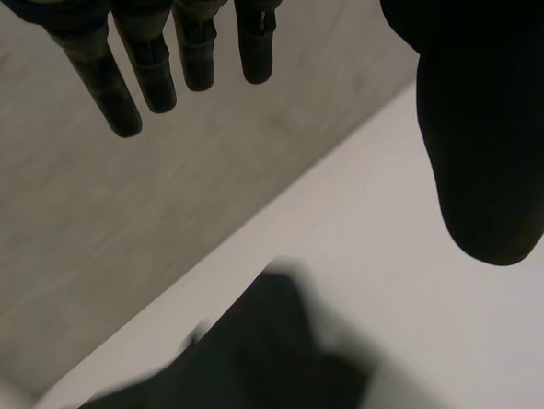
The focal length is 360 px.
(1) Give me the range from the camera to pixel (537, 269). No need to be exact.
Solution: 23 cm
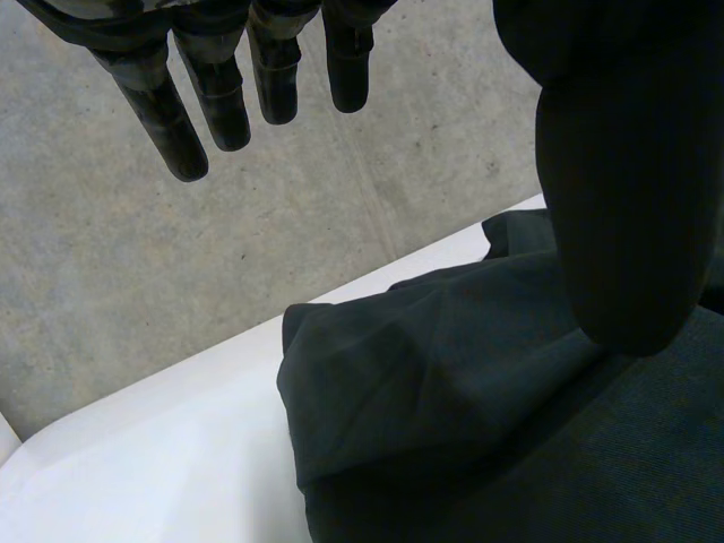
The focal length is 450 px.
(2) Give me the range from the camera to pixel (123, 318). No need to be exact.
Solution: 60 cm
